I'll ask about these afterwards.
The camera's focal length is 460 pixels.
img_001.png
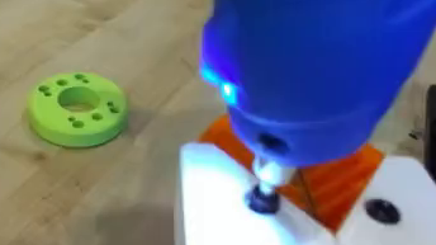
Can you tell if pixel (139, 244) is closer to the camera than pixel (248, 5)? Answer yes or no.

no

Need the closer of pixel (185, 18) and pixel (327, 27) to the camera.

pixel (327, 27)

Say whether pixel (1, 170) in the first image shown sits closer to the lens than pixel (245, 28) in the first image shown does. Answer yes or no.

no

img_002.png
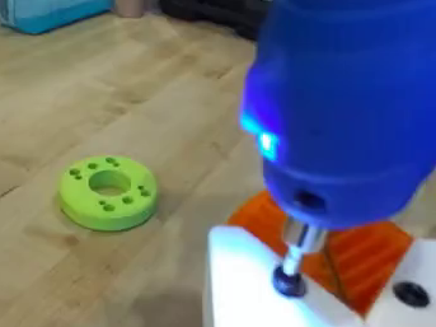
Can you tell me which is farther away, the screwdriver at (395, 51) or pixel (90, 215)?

pixel (90, 215)

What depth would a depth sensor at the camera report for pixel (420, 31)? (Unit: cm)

9.6

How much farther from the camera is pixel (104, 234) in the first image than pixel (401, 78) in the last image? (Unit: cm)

22.9

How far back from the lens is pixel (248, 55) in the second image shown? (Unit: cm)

78.6

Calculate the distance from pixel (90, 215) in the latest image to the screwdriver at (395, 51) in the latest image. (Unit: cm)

32.2

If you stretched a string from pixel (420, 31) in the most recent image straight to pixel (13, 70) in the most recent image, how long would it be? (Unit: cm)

60.0

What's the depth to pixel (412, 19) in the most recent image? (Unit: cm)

9.5

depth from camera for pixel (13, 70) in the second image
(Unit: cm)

60.0

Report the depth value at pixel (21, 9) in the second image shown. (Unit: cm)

67.8

